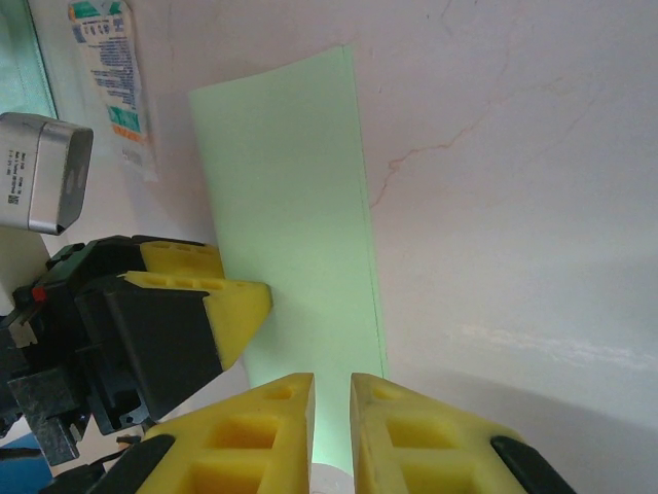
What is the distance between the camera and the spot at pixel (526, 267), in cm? 10.9 cm.
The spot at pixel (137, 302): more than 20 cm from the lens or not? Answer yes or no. No.
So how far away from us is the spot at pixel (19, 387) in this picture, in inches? 5.7 in.
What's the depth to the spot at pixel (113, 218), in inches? 16.4 in.
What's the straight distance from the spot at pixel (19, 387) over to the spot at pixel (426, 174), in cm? 16.1 cm.
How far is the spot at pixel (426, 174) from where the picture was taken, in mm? 125 mm.
